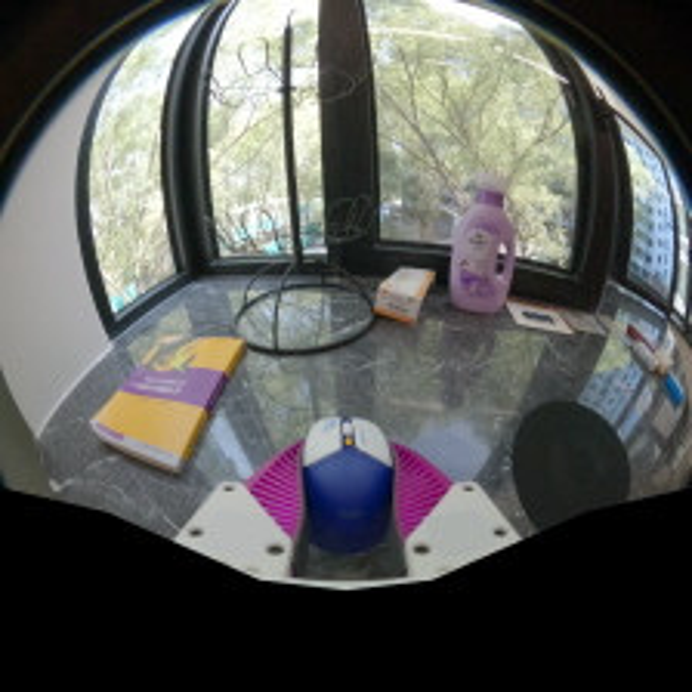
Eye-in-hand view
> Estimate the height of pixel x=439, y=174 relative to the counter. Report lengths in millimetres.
263 millimetres
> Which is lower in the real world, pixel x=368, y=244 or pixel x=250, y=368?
pixel x=250, y=368
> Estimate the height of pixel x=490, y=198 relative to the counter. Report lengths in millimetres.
225 millimetres
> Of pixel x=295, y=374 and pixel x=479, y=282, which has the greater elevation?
pixel x=479, y=282
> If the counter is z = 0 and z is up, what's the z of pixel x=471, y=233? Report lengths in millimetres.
153 millimetres
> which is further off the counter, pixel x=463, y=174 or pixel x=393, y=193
pixel x=463, y=174
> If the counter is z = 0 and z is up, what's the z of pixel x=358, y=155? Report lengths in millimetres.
294 millimetres
